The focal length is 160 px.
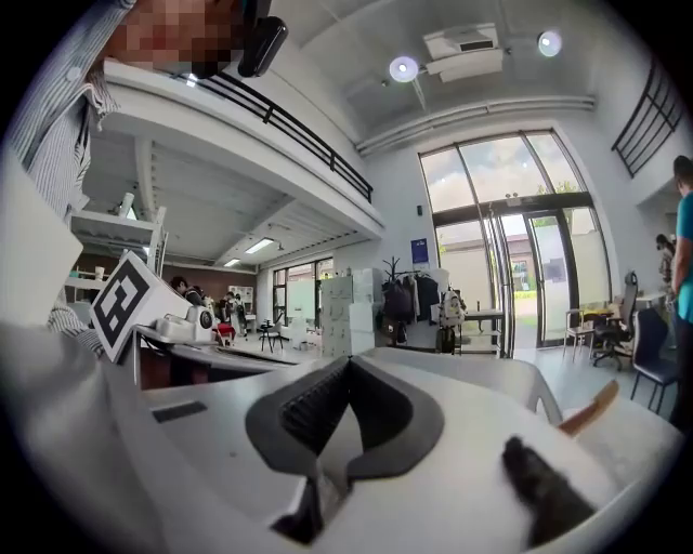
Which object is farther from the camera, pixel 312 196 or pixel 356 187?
pixel 356 187

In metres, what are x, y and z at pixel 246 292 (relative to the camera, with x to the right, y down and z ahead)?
(-3.717, 0.585, 5.188)

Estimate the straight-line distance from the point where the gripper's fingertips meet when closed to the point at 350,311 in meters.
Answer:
2.960

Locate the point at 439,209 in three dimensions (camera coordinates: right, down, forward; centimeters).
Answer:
(179.7, -137.0, 296.4)

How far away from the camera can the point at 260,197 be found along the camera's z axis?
6.925 feet

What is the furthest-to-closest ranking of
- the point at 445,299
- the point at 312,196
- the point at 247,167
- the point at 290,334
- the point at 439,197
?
the point at 290,334 > the point at 439,197 > the point at 445,299 > the point at 312,196 > the point at 247,167

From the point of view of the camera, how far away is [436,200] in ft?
9.830

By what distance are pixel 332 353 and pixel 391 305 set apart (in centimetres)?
188.1

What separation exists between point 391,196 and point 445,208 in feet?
3.846

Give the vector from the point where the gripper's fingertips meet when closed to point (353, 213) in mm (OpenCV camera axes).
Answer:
(45, -1051, 2392)

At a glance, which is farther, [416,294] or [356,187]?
[356,187]

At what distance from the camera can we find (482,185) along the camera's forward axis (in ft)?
8.065

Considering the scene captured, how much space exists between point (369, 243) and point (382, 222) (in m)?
0.552

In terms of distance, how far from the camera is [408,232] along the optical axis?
9.936 ft

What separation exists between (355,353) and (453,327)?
1.755m

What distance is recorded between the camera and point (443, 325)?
7.418 ft

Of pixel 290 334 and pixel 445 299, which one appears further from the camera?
pixel 290 334

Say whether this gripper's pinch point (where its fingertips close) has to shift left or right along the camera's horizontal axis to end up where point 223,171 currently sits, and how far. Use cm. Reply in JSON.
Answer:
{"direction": "left", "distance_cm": 152.0}

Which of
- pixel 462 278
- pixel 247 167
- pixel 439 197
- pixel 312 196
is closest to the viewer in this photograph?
pixel 247 167

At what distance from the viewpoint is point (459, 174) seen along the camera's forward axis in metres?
2.727

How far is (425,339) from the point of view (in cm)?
264.1

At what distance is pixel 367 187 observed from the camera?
3489mm

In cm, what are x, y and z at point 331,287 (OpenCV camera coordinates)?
(-41.5, 23.9, 348.3)

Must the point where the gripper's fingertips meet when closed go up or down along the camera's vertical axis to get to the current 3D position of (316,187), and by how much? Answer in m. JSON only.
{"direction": "up", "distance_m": 1.153}

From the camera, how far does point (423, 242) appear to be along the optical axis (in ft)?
9.298

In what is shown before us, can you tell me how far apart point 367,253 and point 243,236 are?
286.4 cm

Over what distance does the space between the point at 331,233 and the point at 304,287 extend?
2106 millimetres
